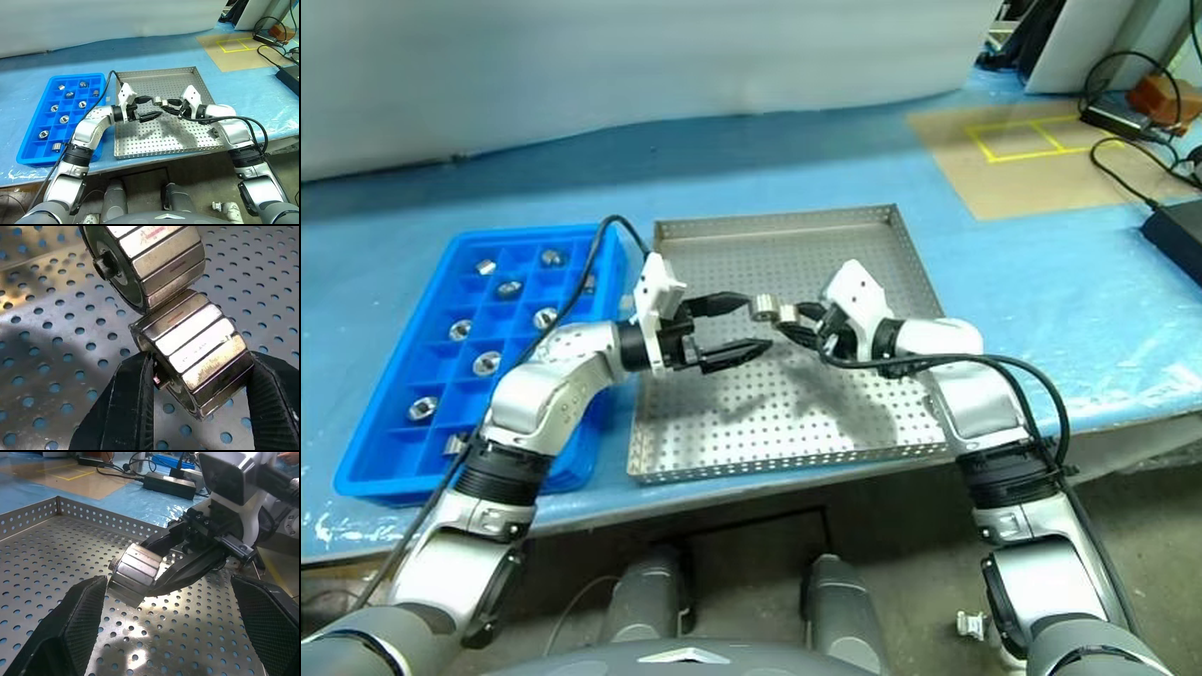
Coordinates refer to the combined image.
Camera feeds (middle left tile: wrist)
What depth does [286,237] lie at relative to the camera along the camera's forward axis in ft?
0.92

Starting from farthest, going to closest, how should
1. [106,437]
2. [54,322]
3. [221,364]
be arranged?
1. [54,322]
2. [221,364]
3. [106,437]

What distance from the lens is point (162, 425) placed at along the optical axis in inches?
6.69

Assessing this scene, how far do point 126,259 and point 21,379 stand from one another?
4.91 inches

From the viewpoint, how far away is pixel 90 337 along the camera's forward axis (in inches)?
7.99

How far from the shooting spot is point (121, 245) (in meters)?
0.09

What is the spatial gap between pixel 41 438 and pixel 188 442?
0.233 feet

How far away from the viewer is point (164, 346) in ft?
0.30

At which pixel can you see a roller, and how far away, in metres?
[195, 350], 0.091 metres

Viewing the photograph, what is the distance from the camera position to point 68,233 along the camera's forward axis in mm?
251

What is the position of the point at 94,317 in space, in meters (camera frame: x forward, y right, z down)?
(0.213, -0.035, -0.013)

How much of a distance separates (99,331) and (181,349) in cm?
12.2

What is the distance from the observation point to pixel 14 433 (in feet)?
0.54

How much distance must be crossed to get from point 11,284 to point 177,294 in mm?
167

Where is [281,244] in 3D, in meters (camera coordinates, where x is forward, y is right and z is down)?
(0.277, 0.113, -0.080)

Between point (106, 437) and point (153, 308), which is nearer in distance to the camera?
point (106, 437)

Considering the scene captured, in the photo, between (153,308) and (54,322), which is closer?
(153,308)

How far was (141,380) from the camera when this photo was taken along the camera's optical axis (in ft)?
0.27
